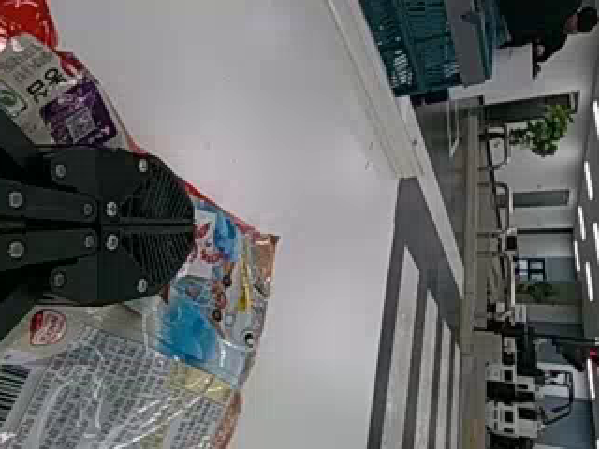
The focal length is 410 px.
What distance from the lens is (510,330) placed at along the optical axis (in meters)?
7.917

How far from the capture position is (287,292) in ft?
1.198

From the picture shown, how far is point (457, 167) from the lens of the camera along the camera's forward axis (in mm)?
6467

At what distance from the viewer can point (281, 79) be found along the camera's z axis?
14.73 inches

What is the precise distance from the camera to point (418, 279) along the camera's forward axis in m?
3.834

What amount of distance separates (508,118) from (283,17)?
1082.8 cm

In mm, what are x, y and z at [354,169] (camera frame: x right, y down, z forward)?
(71, -71, 520)

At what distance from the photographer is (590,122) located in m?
9.547

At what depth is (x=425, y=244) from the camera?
415.8 cm

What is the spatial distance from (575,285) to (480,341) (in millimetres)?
9301

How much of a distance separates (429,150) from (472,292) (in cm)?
298.6

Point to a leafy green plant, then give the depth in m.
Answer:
(547, 131), 7.601 m

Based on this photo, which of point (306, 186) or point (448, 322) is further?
point (448, 322)

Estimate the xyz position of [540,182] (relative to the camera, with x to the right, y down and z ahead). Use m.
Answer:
(7.499, -1.313, 12.254)

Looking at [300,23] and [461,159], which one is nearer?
[300,23]

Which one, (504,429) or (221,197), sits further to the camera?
(504,429)

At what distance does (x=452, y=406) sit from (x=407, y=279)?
269.5 cm

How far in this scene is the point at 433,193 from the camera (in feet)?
15.291
